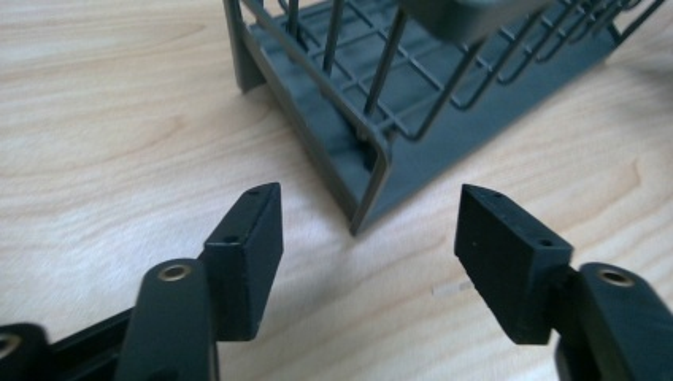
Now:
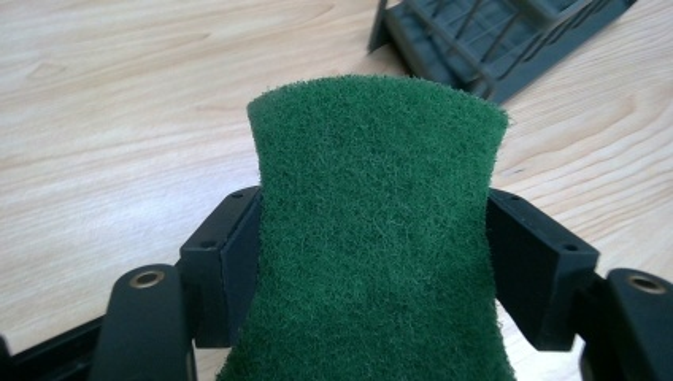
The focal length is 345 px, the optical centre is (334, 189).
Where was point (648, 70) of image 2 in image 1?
[652, 126]
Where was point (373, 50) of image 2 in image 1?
[248, 89]
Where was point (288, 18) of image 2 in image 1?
[128, 39]
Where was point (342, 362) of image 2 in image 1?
out of view
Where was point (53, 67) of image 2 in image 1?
out of view
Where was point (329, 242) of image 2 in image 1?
out of view
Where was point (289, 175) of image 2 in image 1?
moved
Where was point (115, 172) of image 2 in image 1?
out of view
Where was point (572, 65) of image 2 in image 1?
[548, 117]
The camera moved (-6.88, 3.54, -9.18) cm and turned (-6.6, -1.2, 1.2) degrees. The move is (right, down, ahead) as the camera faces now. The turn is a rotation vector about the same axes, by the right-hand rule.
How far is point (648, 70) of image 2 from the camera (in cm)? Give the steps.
Same point in image 1: (652, 126)
Lens distortion: small
With the camera's turn undone = (652, 126) rotated by (6.6, 1.2, -1.2) degrees = (674, 75)
Disparity in x = 674 - 648 = 26 px
Pixels from centre = 674 - 334 = 340 px
Depth = (focal length * move right - pixels from centre * move ahead) / disparity = (345 * (-6.88) - 340 * (-9.18)) / 26 = (-2373.6 - (-3121.2)) / 26 = 747.6 / 26 = 28.8 cm
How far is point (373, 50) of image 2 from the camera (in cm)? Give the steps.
Same point in image 1: (248, 89)
Lens distortion: small
With the camera's turn undone = (248, 89) rotated by (6.6, 1.2, -1.2) degrees = (250, 47)
Disparity in x = 250 - 373 = -123 px
Pixels from centre = 250 - 334 = -84 px
Depth = (focal length * move right - pixels from centre * move ahead) / disparity = (345 * (-6.88) - (-84) * (-9.18)) / (-123) = (-2373.6 - 771.12) / (-123) = -3144.72 / (-123) = 25.6 cm
